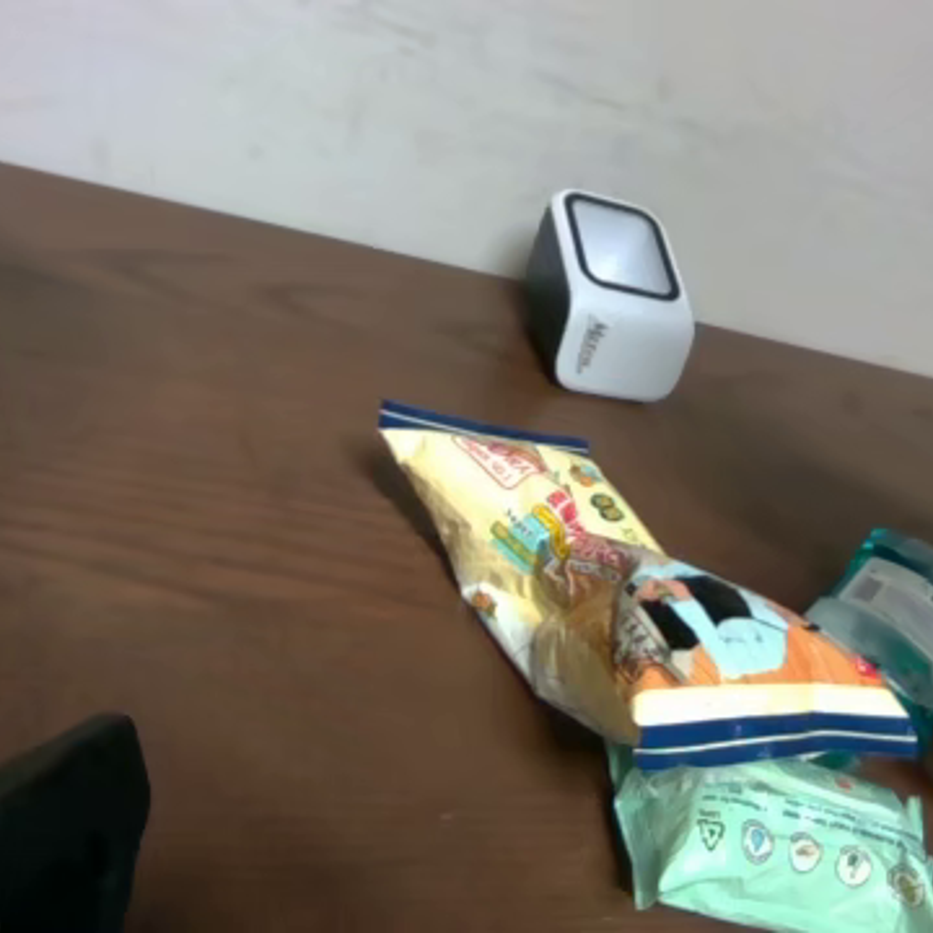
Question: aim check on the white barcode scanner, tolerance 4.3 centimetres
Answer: no

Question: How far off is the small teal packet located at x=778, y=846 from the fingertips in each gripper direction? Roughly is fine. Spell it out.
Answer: right by seven centimetres, then down by fifteen centimetres, then forward by eleven centimetres

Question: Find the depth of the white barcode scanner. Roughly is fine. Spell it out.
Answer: forty-nine centimetres

